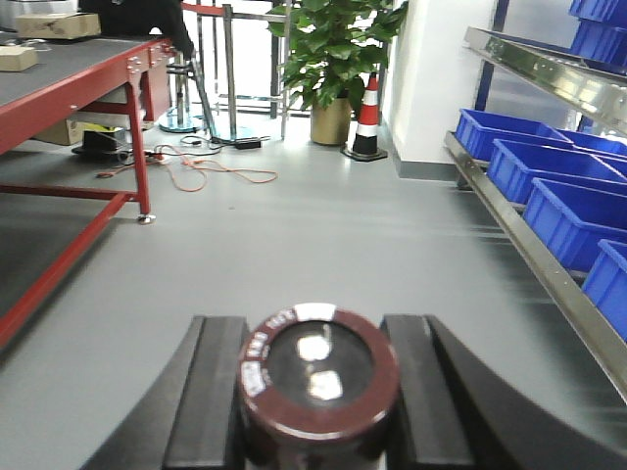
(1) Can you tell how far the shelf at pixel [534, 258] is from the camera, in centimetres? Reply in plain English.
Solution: The shelf at pixel [534, 258] is at a depth of 159.3 centimetres.
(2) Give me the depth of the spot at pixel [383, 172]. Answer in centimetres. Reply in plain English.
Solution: From the viewpoint of this photo, the spot at pixel [383, 172] is 294.9 centimetres away.
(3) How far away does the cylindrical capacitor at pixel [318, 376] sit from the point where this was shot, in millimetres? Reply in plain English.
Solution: In camera coordinates, the cylindrical capacitor at pixel [318, 376] has a depth of 93 millimetres.
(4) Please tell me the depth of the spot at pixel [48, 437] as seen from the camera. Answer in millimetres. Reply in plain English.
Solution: From the viewpoint of this photo, the spot at pixel [48, 437] is 1271 millimetres away.
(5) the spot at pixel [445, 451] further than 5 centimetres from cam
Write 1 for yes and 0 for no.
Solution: 1
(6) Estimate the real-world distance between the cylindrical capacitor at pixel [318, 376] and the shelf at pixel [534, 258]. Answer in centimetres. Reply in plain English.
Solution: The vector from the cylindrical capacitor at pixel [318, 376] to the shelf at pixel [534, 258] has a length of 166.7 centimetres.
